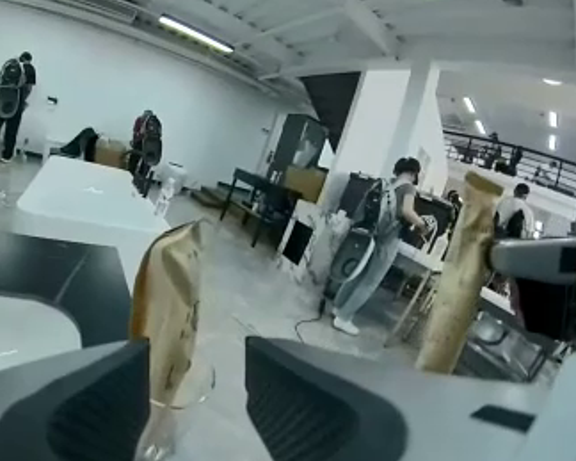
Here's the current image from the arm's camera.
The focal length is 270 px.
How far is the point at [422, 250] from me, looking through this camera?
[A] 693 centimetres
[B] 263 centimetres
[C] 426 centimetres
B
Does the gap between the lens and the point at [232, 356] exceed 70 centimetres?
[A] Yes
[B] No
A
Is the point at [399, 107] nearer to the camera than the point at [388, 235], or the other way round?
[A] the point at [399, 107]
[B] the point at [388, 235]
B
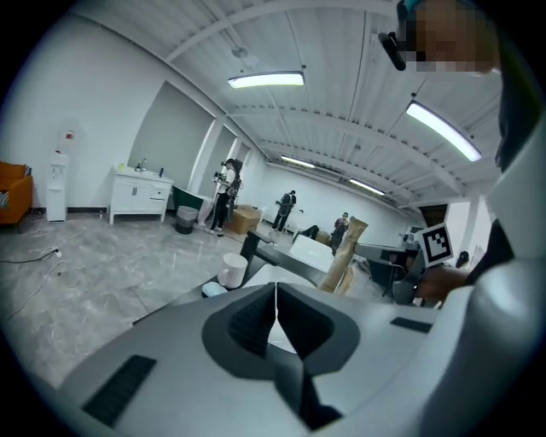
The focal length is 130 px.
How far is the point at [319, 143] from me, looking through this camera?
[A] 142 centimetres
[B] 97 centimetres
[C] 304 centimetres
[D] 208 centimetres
C
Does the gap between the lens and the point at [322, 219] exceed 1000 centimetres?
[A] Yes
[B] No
B
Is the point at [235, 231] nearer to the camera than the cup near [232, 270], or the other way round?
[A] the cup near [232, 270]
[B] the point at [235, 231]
A
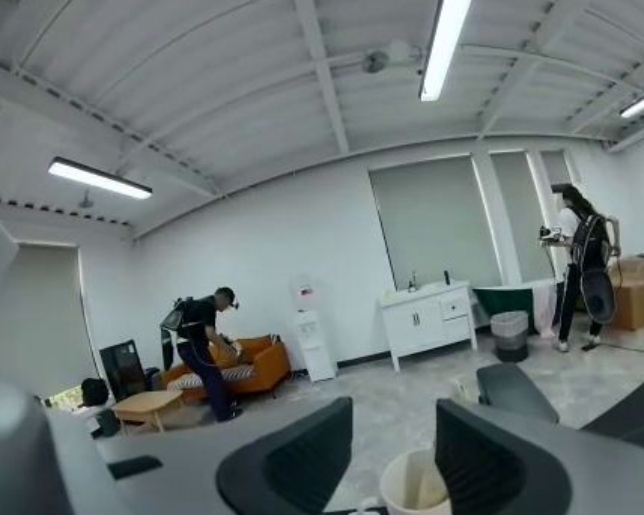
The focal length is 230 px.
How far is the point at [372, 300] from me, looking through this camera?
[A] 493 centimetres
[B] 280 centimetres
B
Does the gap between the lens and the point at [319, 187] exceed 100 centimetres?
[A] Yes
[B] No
A
